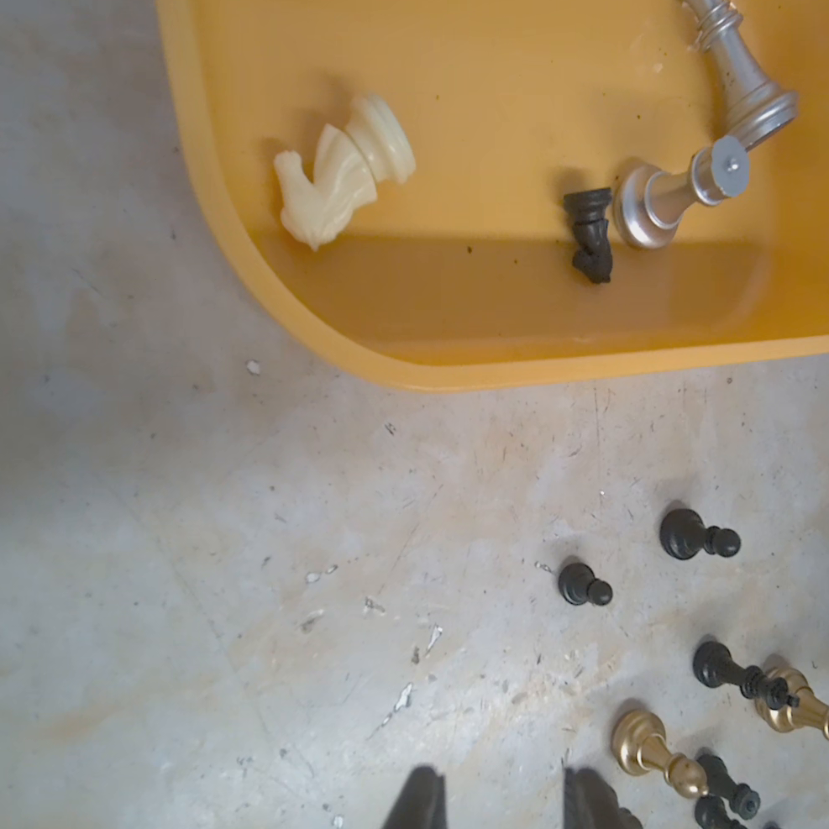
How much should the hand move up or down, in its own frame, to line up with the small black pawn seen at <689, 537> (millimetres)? Shift 45 mm down.
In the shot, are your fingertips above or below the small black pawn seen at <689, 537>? The fingertips appear below the small black pawn seen at <689, 537> in the shot.
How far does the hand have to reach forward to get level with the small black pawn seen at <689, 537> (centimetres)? 13.5 cm or so.
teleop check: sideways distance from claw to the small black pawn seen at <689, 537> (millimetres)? Maybe 86 mm right.
